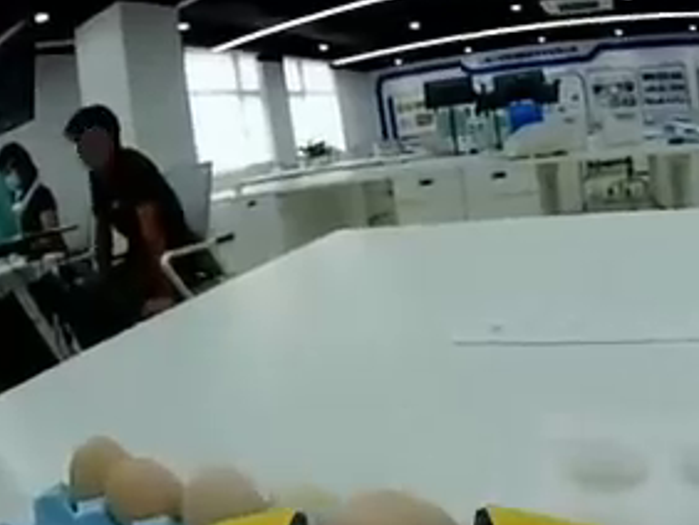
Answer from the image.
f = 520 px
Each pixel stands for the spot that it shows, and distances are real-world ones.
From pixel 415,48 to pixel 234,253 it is 372 centimeters.
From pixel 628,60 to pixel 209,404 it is 635 centimeters.
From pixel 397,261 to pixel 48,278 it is 184 centimeters.
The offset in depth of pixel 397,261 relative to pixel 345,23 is -479 centimeters.
